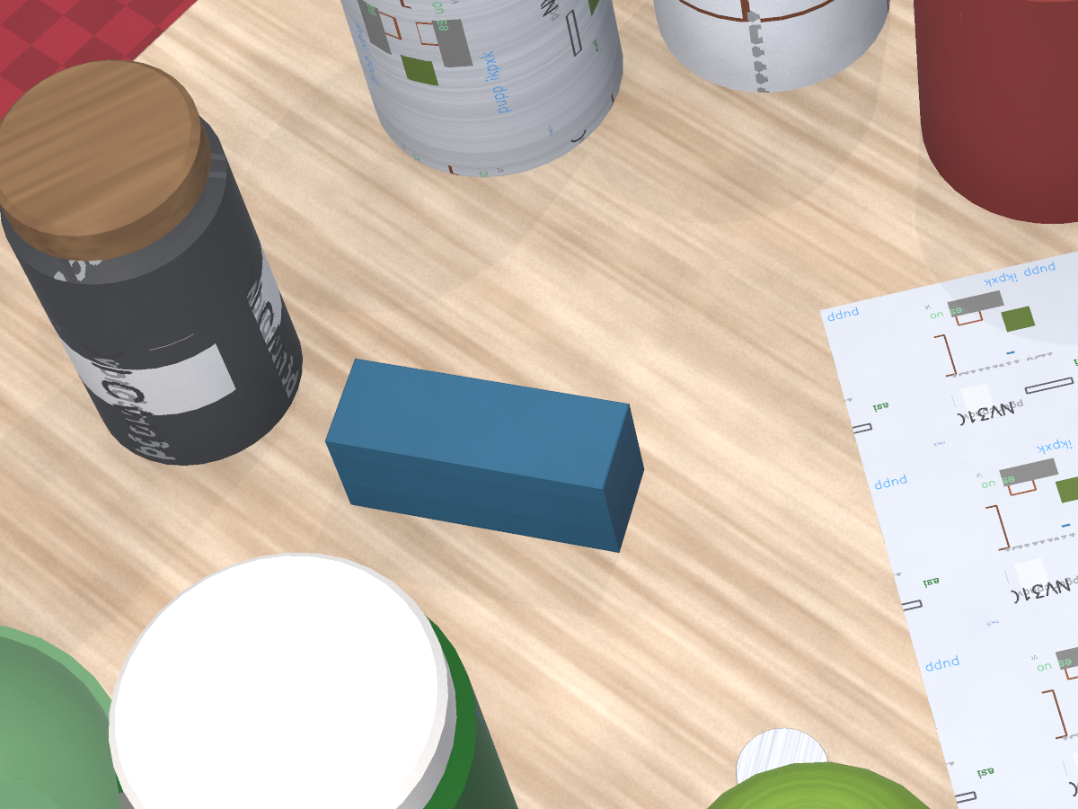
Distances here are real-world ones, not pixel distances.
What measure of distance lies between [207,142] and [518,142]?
0.125m

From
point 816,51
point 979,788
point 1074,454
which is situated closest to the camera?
point 979,788

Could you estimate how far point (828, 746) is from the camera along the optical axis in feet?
2.425

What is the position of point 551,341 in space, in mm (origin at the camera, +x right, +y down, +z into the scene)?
(3, -18, 817)

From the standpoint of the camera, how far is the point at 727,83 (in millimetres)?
846

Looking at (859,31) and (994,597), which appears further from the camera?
(859,31)

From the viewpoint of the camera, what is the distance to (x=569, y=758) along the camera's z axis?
74.8 centimetres

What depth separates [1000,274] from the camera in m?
0.807

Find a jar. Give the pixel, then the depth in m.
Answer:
(146, 262), 0.729 m

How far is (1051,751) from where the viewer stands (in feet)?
2.392

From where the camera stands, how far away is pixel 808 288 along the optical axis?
0.814 m

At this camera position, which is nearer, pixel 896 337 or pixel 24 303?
pixel 896 337

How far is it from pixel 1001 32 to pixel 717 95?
0.127m

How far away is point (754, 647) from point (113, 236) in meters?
0.198

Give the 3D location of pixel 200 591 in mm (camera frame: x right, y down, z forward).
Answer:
(-77, 43, 655)

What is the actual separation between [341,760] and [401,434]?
0.155 metres

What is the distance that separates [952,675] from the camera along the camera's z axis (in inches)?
29.30

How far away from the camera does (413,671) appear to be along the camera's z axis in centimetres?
63.7
